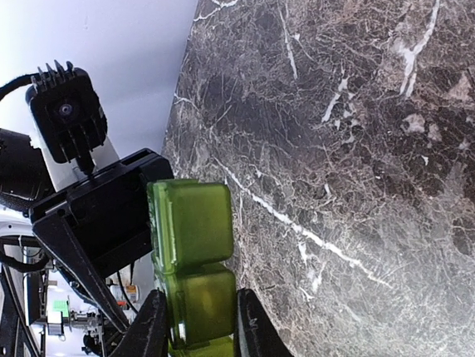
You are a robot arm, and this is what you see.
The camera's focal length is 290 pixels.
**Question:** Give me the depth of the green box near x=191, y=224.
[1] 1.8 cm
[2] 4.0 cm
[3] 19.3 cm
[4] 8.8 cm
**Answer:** 4

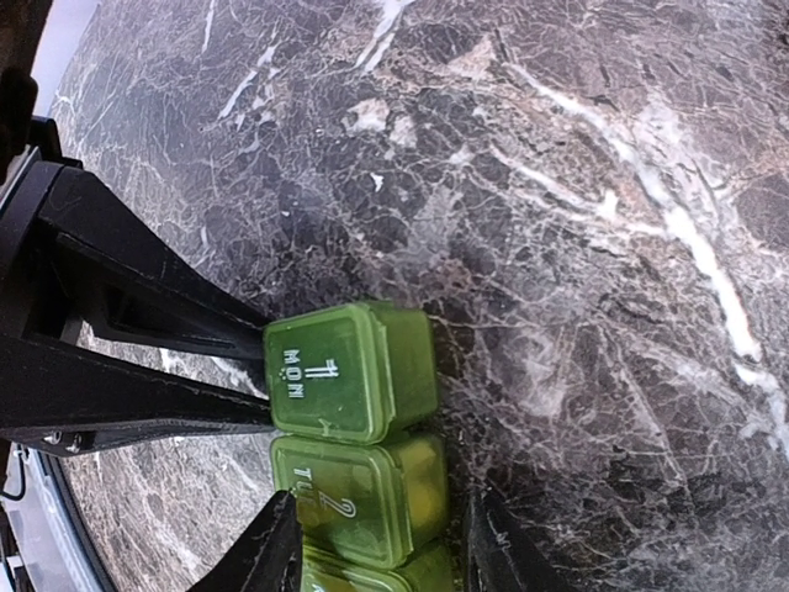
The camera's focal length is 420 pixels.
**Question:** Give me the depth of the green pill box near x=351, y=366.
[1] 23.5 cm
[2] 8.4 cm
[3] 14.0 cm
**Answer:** 2

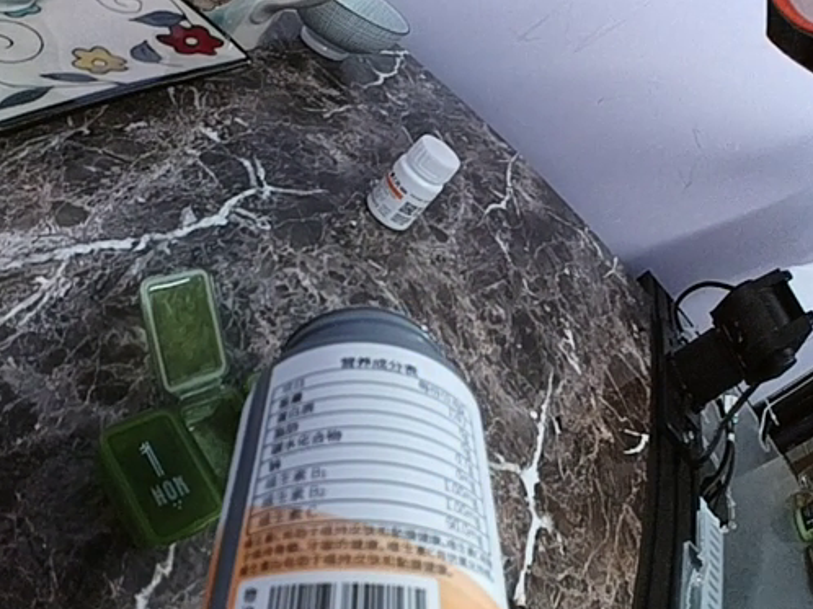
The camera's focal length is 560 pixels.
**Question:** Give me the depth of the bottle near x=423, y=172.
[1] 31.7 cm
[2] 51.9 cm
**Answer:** 1

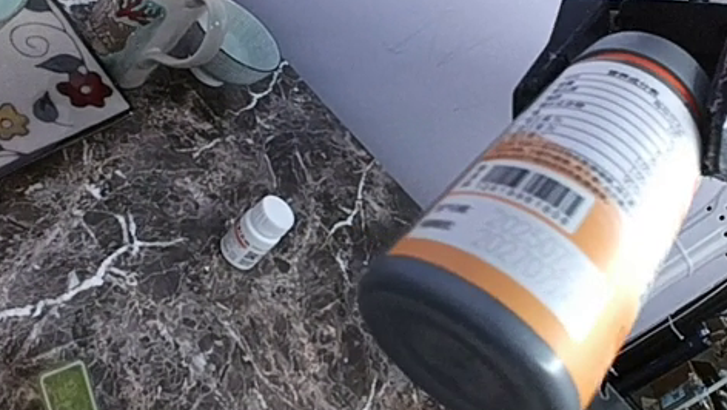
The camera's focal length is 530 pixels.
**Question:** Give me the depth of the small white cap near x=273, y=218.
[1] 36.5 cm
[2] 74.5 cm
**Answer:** 1

